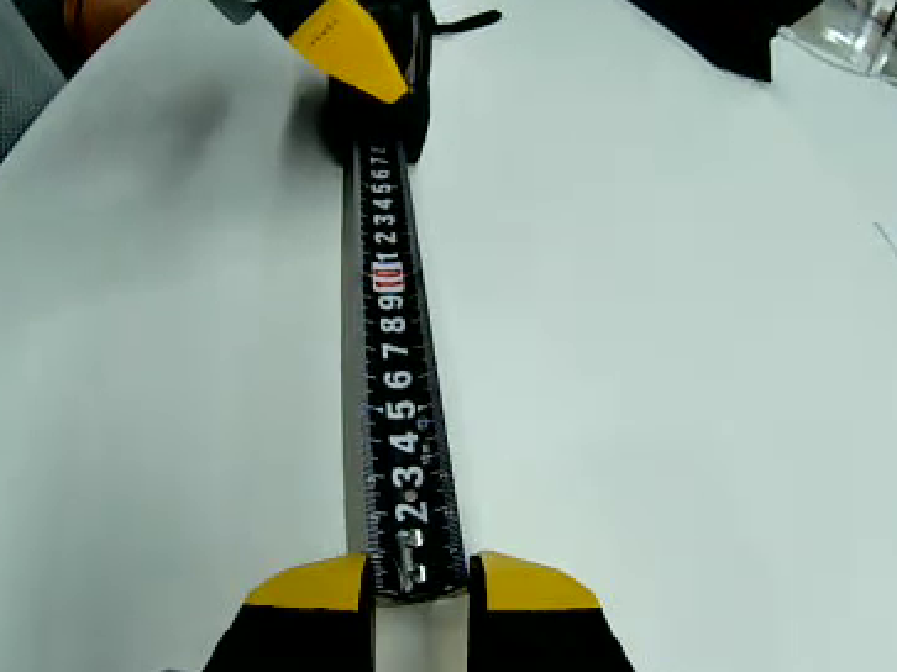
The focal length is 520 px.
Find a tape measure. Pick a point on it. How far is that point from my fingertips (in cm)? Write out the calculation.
Where the fingertips would meet: pixel (439, 538), depth ≈ 12.5 cm
Tape measure: pixel (394, 379), depth ≈ 14.3 cm
Ahead = object depth − fingertip depth = 14.3 − 12.5 = 1.8 cm
Right of the fingertips ≈ -1.2 cm
Down from the fingertips ≈ -4.0 cm
Total distance = √(ahead² + right² + down²) = √(1.8² + (-1.2)² + (-4.0)²) = 4.5 cm
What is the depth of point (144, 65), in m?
0.312
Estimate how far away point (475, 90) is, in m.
0.300
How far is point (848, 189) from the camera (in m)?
0.297
